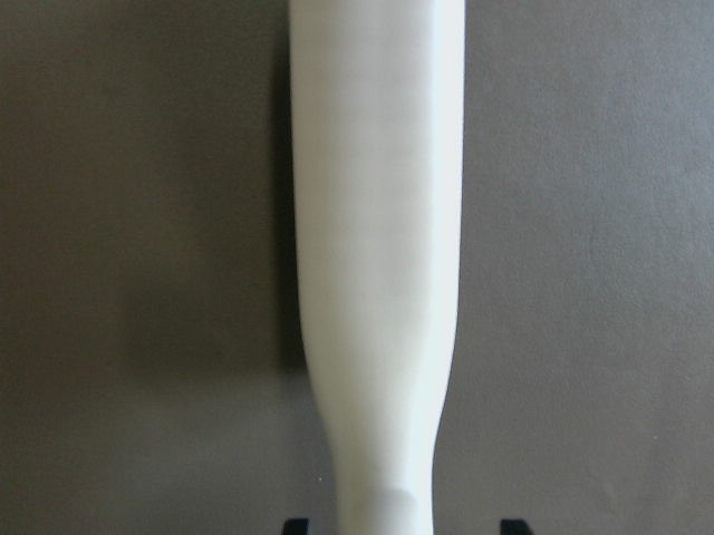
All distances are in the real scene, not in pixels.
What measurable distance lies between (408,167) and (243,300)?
0.271 ft

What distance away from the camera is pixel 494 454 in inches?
7.62

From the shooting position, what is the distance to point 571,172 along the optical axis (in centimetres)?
18.2

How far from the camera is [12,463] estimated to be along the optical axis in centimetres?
17.9

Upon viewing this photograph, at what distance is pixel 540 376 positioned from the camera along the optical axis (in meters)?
0.19

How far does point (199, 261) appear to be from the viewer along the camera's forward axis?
17.6cm

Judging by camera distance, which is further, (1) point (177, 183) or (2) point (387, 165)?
(1) point (177, 183)

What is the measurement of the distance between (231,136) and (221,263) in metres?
0.04

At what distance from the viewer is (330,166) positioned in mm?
127

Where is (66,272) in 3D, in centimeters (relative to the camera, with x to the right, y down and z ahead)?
(-9.8, 0.2, 17.3)

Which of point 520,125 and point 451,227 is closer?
point 451,227

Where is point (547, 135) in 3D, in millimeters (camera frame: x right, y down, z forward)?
(66, -46, 180)

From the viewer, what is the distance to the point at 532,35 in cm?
17.5

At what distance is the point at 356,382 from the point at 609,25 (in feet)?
0.49

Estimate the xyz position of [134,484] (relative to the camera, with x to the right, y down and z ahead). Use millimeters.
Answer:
(-80, 78, 183)

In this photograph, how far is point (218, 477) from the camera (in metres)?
0.19

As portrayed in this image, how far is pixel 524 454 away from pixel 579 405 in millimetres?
28

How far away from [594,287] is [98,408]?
181 mm

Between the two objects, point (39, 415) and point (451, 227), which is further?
point (39, 415)

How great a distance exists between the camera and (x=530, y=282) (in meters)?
0.19

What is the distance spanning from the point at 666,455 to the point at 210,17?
230mm
